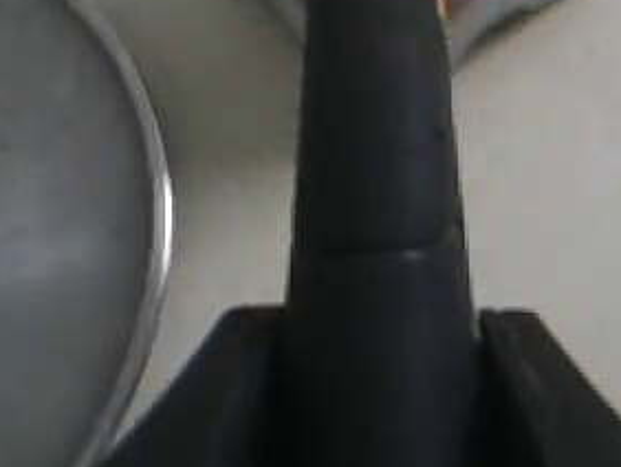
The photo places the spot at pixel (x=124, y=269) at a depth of 26.6 centimetres.
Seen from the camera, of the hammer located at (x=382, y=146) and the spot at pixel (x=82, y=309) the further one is the spot at pixel (x=82, y=309).
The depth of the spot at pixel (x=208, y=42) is 29.9 centimetres.
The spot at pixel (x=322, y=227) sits 10.3 centimetres from the camera.
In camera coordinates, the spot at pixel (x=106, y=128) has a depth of 27.9 centimetres.
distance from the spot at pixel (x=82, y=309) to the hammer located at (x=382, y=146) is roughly 17.6 centimetres
